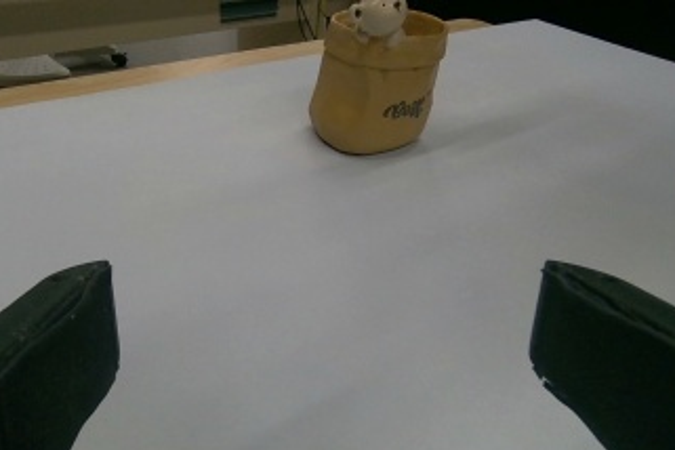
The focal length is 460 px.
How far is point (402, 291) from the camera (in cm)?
22.0
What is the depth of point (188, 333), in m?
0.20
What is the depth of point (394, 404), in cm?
17.5
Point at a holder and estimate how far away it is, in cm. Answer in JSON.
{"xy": [377, 89], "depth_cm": 28.3}
